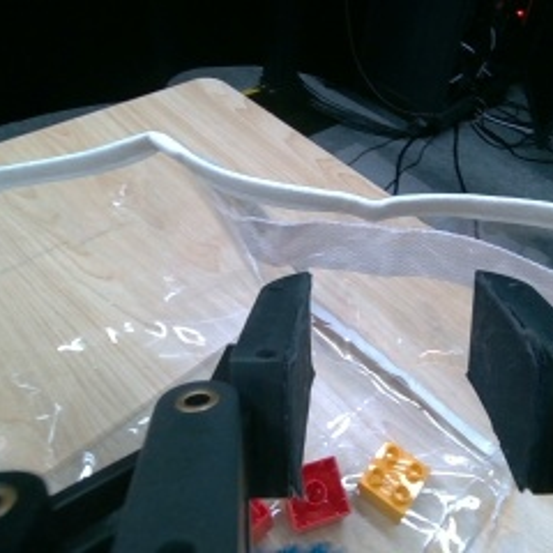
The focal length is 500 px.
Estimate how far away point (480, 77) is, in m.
1.765
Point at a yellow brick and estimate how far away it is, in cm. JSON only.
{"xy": [390, 473], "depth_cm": 28.7}
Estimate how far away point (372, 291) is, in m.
0.397
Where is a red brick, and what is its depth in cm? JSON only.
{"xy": [319, 494], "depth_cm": 27.4}
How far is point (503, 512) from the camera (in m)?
0.299
